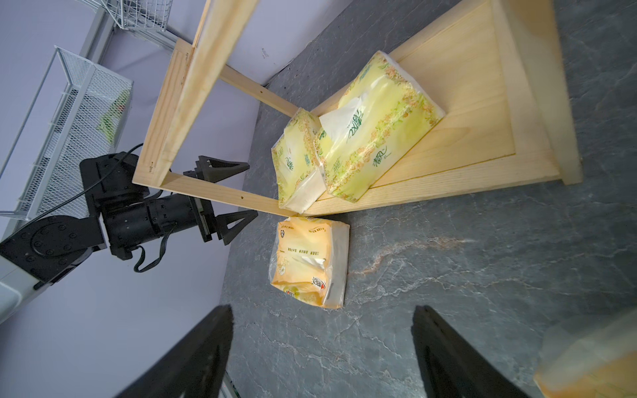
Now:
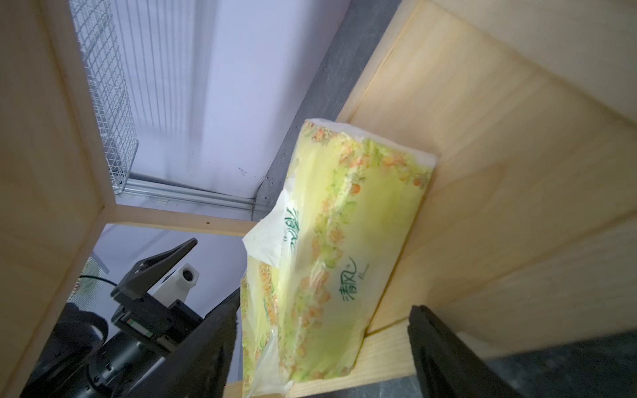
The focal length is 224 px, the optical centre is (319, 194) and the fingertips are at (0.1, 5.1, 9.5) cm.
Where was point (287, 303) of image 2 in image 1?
[342, 157]
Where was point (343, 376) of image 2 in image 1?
[351, 202]
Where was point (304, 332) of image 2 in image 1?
[350, 172]
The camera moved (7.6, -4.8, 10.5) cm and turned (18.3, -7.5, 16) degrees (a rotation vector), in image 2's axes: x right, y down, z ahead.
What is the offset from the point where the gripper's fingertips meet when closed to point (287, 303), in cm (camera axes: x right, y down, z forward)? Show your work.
Same point in image 1: (342, 157)
Lens distortion: small, but non-square pixels can throw off triangulation
Depth by eye ~ 13.5 cm
Right of the camera ~ -1.9 cm
Down from the camera ~ 6.2 cm
Offset = (right, down, depth) - fingertips = (-1.9, 6.2, 13.5) - (0.1, 5.1, 9.5) = (-2.0, 1.1, 4.0) cm
Is that point where the fingertips would close? no
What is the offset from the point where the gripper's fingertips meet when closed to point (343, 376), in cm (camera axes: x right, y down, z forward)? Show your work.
Same point in image 1: (351, 202)
Lens distortion: small, but non-square pixels can throw off triangulation
Depth by eye ~ 16.3 cm
Right of the camera ~ 1.7 cm
Down from the camera ~ 12.4 cm
Offset = (right, down, depth) - fingertips = (1.7, 12.4, 16.3) - (0.1, 5.1, 9.5) = (1.6, 7.3, 6.8) cm
Is that point where the fingertips would close? no
